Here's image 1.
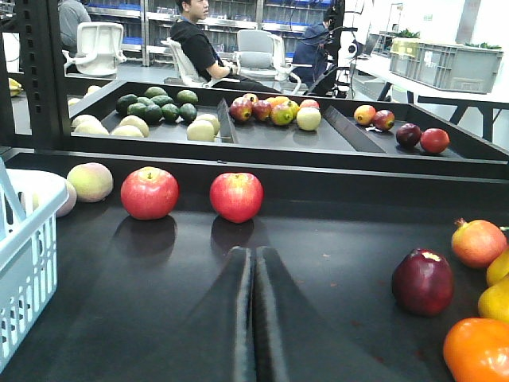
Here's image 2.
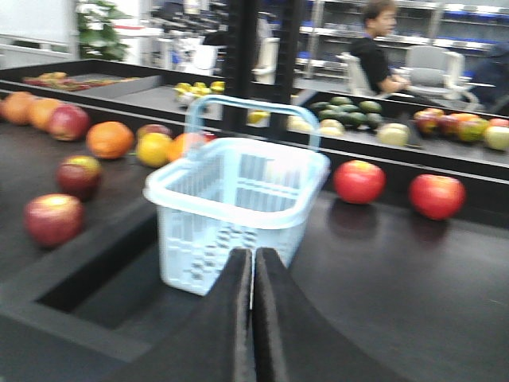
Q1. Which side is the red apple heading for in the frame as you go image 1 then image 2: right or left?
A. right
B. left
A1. A.

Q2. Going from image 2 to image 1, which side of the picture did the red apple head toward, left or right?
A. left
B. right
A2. A.

